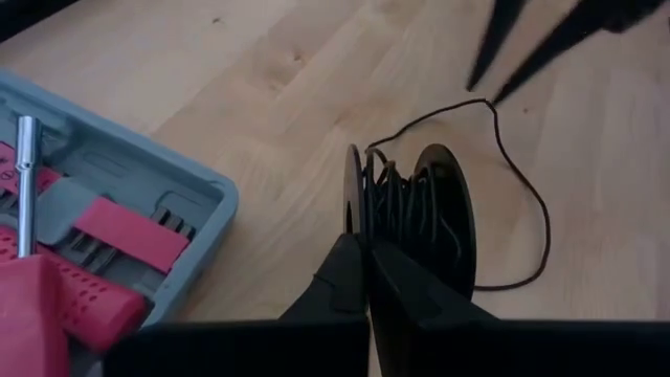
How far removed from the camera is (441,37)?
0.286 m

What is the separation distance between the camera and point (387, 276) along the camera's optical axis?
0.254 feet

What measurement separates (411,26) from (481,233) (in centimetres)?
18.7

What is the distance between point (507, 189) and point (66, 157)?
257 mm

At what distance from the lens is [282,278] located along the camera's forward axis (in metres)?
0.172

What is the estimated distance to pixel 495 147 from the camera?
23.5 centimetres

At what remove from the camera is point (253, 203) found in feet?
0.621

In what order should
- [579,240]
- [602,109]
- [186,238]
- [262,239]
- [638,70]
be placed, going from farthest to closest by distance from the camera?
1. [638,70]
2. [602,109]
3. [579,240]
4. [262,239]
5. [186,238]

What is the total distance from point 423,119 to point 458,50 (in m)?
0.089

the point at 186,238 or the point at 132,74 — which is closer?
the point at 186,238

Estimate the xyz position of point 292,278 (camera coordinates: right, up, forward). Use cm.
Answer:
(-2.3, -4.4, 17.2)

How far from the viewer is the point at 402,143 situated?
0.225 metres

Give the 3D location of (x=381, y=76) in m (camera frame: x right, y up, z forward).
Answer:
(0.033, 0.085, 0.253)

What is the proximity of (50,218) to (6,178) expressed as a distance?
0.033m

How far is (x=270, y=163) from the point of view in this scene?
0.667ft

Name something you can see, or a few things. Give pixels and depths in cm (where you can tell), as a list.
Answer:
- small black spool (414, 225): 10.8 cm
- cord (541, 204)
- grey tool case (126, 230): 15.2 cm

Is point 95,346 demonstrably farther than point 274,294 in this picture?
No

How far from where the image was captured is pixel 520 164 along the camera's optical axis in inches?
9.07
